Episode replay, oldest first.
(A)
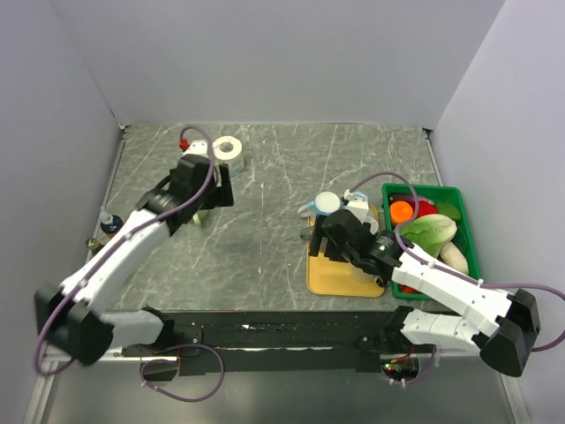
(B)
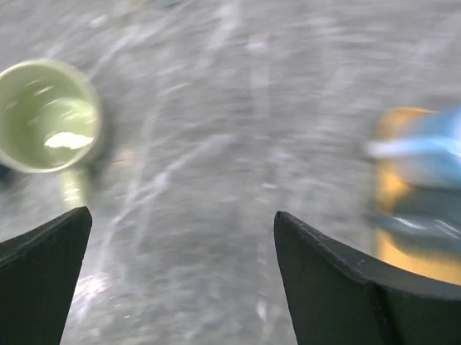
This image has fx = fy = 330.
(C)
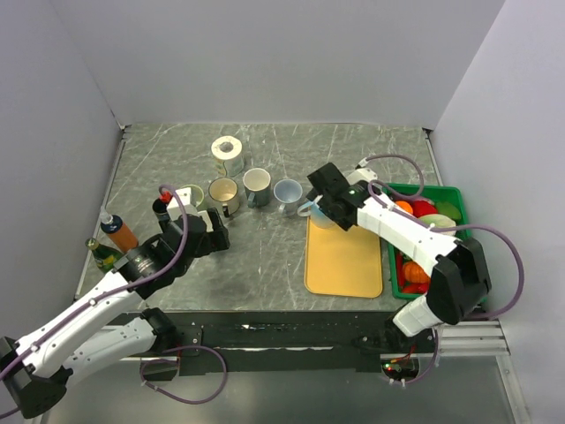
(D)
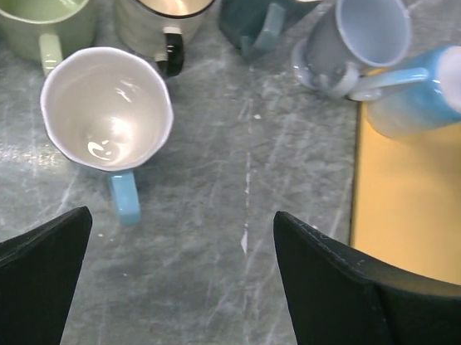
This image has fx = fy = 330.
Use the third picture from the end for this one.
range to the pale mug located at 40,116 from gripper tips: 25.0 cm
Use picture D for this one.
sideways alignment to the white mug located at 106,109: 7.1 cm left
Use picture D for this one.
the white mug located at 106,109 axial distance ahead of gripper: 14.0 cm
